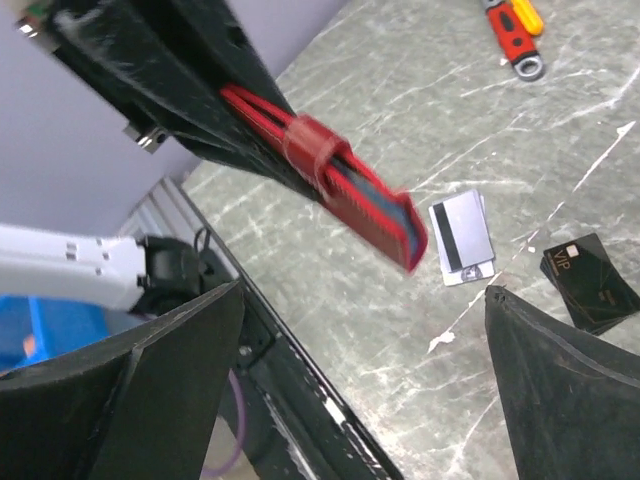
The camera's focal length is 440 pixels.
the silver striped card at pixel (461, 235) distance along gripper axis	233 millimeters
sideways offset of the silver striped card at pixel (461, 235) from fingertips	99 millimeters right
